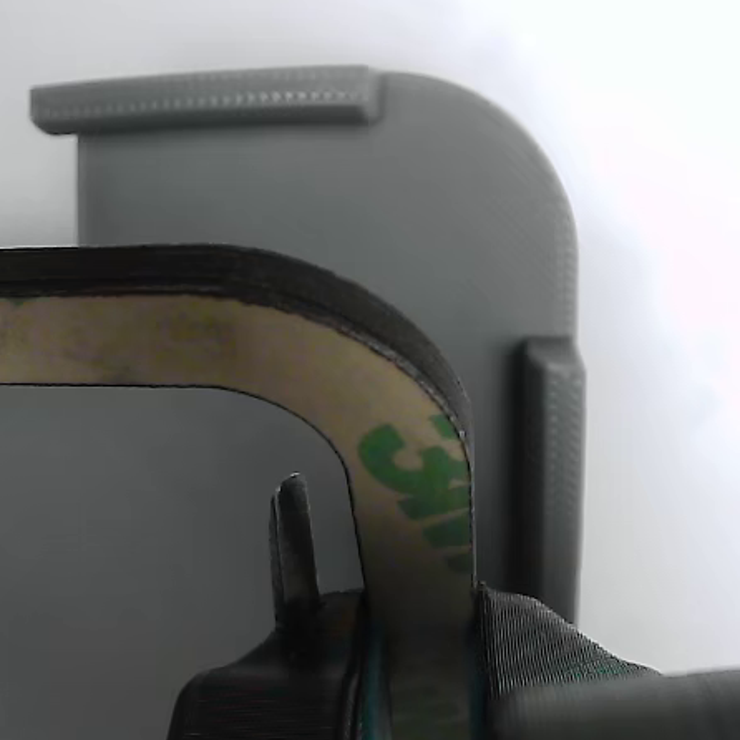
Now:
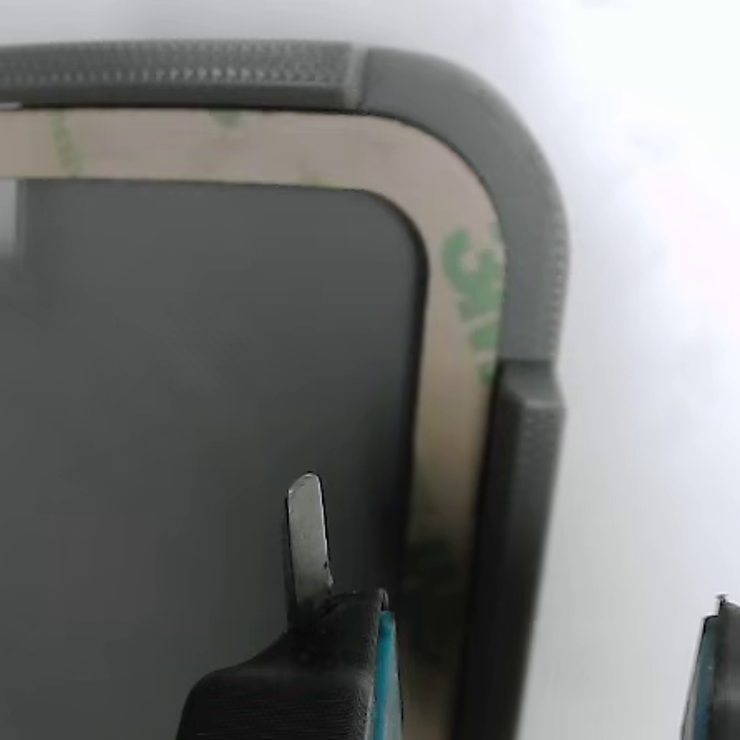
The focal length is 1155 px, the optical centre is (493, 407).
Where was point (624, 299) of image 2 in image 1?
[637, 292]
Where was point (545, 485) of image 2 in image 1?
[567, 443]
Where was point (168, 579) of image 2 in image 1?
[233, 566]
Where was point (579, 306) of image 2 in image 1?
[596, 302]
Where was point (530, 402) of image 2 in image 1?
[552, 365]
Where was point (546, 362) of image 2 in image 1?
[565, 337]
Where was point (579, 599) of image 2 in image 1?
[618, 578]
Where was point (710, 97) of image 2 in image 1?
[699, 100]
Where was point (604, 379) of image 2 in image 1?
[625, 368]
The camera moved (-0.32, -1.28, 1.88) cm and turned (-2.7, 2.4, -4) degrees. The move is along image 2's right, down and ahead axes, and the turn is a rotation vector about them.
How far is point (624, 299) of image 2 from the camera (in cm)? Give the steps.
Same point in image 1: (637, 292)
Lens distortion: small
With the camera's turn undone = (637, 292) rotated by (2.7, -2.4, 4) degrees = (598, 246)
Disparity in y = 246 - 299 = -53 px
Pixels from centre = 246 - 407 = -161 px
Depth = (focal length * move down - pixels from centre * move ahead) / disparity = (1155 * (-1.28) - (-161) * 1.88) / (-53) = (-1478.4 - (-302.68)) / (-53) = -1175.72 / (-53) = 22.2 cm
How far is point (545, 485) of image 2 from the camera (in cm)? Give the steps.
Same point in image 1: (567, 443)
Lens distortion: small
With the camera's turn undone = (567, 443) rotated by (2.7, -2.4, 4) degrees = (518, 392)
Disparity in y = 392 - 485 = -93 px
Pixels from centre = 392 - 407 = -15 px
Depth = (focal length * move down - pixels from centre * move ahead) / disparity = (1155 * (-1.28) - (-15) * 1.88) / (-93) = (-1478.4 - (-28.2)) / (-93) = -1450.2 / (-93) = 15.6 cm
